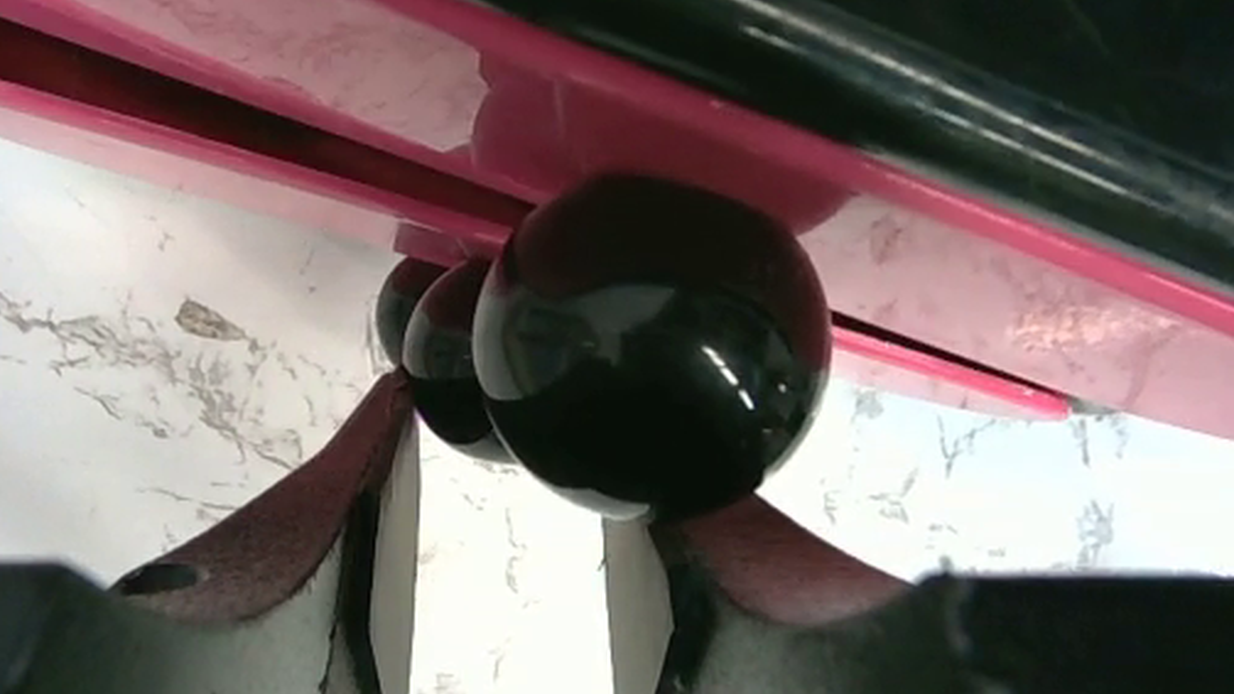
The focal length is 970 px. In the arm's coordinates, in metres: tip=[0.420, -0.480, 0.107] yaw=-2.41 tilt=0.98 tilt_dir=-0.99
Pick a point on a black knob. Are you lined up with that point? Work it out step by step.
Black knob: pixel (651, 320)
Where the gripper would land if it went straight down: (516, 396)
Gap right in the picture ~ -0.006 m, ignoring height (the point only appears right of the landing spot because of the viewpoint)
Gap up in the picture ~ 0.008 m
Picture right, in the arm's axes = (cos(yaw), sin(yaw)) = (cos(-2.41), sin(-2.41)) = (-0.744, -0.668)
Picture up, in the arm's axes = (-sin(yaw), cos(yaw)) = (0.668, -0.744)
Move = gap right * picture right + gap up * picture up = -0.006 * (-0.744, -0.668) + 0.008 * (0.668, -0.744) = (0.010, -0.002) m
New position = tip + move = (0.420, -0.480) + (0.010, -0.002) = (0.430, -0.482) m
Length of the move = sqrt(0.010**2 + (-0.002)**2) = 0.010 m
Lined up (within 0.02 m)? 0.010 < 0.02, so yes
